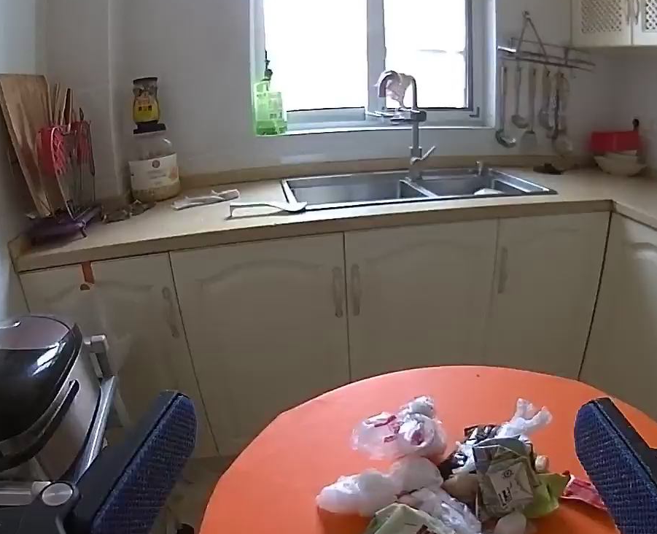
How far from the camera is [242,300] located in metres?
1.160

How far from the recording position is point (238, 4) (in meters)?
1.343

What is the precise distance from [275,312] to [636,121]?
173.3cm

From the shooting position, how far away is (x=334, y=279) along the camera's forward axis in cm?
118.2

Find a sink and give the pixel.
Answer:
(418, 187)

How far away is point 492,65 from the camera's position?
1.609 m

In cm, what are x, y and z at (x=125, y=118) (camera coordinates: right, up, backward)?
(-66.4, 47.1, -133.2)

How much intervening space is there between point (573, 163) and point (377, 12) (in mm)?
1049

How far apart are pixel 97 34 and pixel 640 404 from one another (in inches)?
80.56

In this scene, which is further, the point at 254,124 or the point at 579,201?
the point at 254,124

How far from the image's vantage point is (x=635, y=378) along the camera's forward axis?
47.90 inches

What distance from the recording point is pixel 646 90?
5.027 ft

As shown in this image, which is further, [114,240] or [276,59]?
[276,59]

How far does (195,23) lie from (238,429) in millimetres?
1294

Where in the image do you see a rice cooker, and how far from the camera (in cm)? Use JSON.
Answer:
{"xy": [6, 392], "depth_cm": 58.0}

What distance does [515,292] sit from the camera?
51.72 inches

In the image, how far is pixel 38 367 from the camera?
64.5 cm

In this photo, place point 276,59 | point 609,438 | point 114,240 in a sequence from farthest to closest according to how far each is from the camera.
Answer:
point 276,59 > point 114,240 > point 609,438

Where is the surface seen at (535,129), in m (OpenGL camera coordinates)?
(0.844, 0.575, -1.708)
